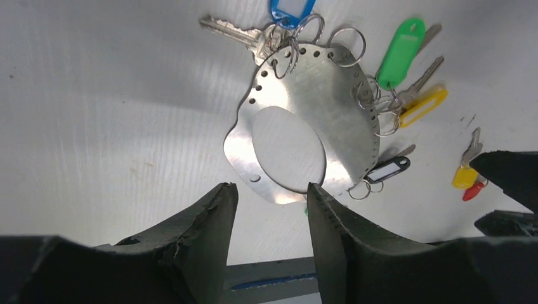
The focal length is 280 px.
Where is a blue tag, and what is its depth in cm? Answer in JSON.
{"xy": [288, 20], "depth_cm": 13.5}
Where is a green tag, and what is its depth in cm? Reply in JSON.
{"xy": [408, 38], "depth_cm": 16.5}
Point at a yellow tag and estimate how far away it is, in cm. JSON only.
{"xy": [465, 177], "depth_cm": 32.3}
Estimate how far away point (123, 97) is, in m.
0.135
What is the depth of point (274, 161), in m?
0.203
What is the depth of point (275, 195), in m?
0.231
